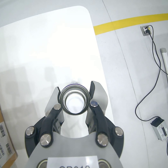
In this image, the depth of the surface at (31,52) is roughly 19.3 inches.
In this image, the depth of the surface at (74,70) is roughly 20.0 inches.
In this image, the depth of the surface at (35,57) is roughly 19.3 inches.
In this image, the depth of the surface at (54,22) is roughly 20.3 inches.
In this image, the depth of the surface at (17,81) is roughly 18.6 inches.
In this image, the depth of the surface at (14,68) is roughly 18.7 inches.
